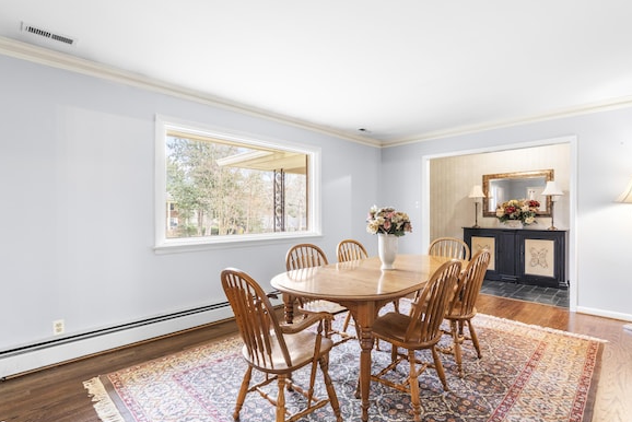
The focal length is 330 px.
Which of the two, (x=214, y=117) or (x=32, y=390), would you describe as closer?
(x=32, y=390)

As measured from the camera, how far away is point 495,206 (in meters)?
5.83

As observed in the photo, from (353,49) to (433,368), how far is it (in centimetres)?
251

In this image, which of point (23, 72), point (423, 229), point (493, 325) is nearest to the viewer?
point (23, 72)

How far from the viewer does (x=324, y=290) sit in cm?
201

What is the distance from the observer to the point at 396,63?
282cm

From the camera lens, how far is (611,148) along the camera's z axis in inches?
143

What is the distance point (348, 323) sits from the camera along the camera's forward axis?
10.4 ft

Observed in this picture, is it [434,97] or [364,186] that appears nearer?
[434,97]

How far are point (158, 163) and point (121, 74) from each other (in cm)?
81

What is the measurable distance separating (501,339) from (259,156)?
131 inches

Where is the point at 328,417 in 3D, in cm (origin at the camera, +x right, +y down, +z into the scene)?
(7, 119, 192)

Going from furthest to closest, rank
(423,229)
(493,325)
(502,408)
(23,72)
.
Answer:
(423,229), (493,325), (23,72), (502,408)

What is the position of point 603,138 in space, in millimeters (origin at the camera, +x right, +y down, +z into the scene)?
(3220, -815, 3695)

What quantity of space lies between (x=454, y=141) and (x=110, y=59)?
430 centimetres

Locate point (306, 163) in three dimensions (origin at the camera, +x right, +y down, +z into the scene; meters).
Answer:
(-0.13, -0.69, 4.84)

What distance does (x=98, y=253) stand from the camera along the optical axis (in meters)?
2.88

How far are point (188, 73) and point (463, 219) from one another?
5.27 metres

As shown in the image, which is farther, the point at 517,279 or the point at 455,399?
the point at 517,279

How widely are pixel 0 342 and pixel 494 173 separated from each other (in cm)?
665

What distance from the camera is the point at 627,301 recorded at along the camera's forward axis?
3574mm

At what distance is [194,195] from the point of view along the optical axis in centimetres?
363

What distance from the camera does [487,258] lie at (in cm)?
259
